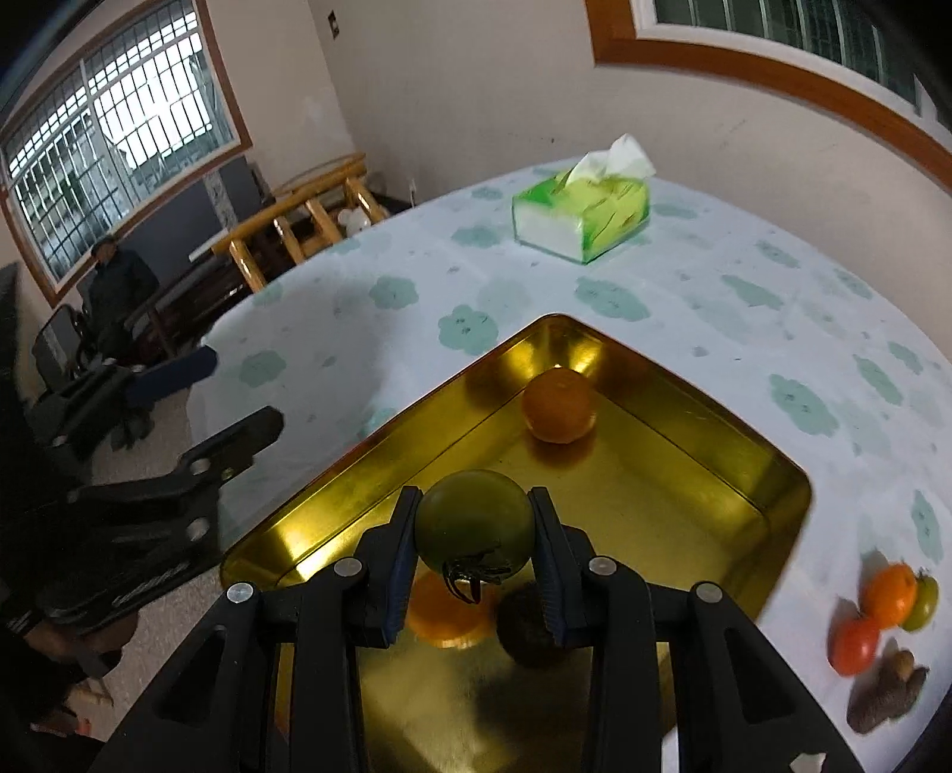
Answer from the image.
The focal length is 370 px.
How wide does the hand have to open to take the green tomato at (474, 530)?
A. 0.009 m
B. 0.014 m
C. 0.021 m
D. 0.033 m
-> D
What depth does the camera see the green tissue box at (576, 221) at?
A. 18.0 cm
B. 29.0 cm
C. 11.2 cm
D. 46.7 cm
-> B
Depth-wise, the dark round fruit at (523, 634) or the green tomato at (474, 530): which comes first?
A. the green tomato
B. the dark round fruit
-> A
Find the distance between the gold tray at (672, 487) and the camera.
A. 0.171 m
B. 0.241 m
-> A
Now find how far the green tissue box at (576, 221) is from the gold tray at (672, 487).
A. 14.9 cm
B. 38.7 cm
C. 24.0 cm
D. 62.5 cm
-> C
